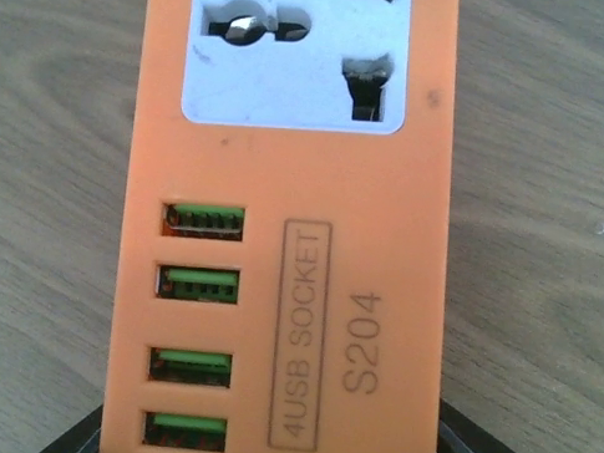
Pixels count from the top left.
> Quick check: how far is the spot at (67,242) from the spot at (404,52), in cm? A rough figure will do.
8 cm
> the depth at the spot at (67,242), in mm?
105 mm
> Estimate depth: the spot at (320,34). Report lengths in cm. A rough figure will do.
8 cm
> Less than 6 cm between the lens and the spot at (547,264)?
no
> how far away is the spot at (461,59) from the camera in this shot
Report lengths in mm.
110 mm
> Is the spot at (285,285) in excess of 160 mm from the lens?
no
